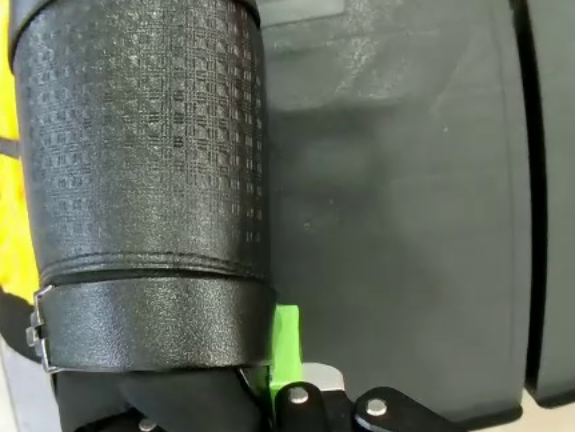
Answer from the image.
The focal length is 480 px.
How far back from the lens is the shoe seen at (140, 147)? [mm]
97
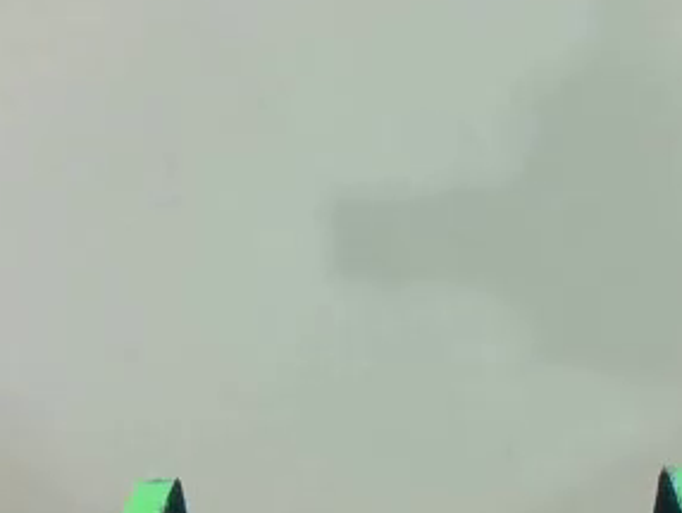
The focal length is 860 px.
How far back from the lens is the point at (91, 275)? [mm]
330
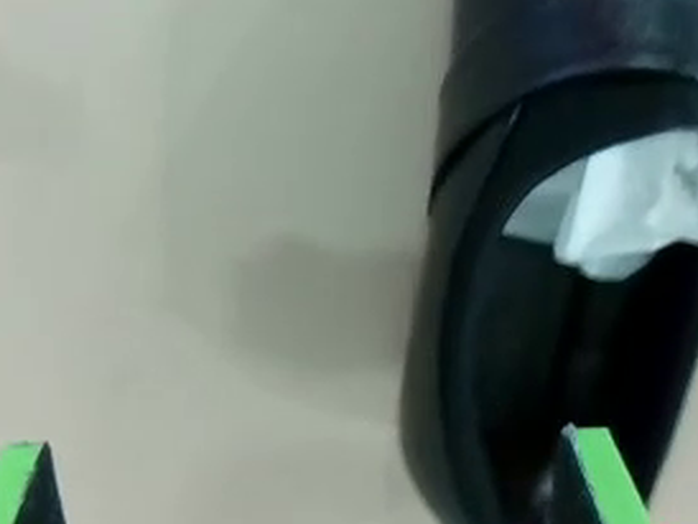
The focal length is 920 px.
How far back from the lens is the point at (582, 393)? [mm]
231
